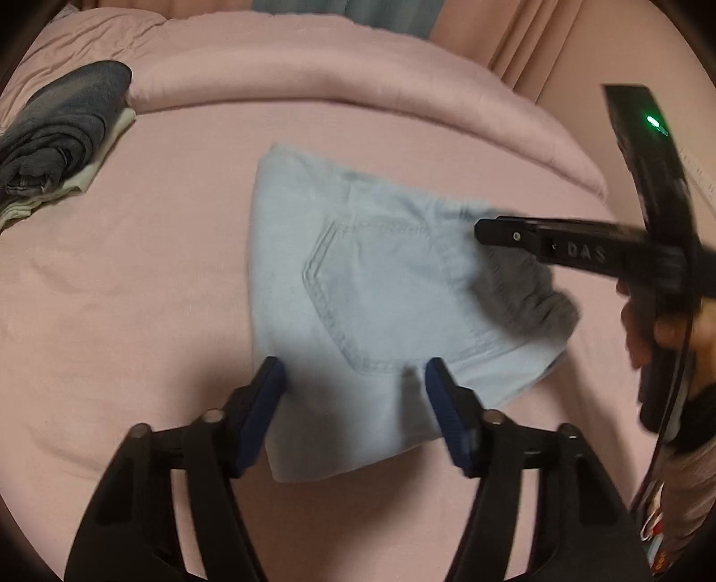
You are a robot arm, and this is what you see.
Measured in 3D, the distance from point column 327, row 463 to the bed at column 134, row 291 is 15.0 centimeters.
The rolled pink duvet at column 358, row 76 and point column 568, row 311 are 36.5 centimeters apart.
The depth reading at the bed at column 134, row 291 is 13.3 centimeters.
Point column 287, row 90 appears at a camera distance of 27.6 centimeters.
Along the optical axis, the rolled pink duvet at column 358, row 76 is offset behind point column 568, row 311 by 11.4 centimeters.
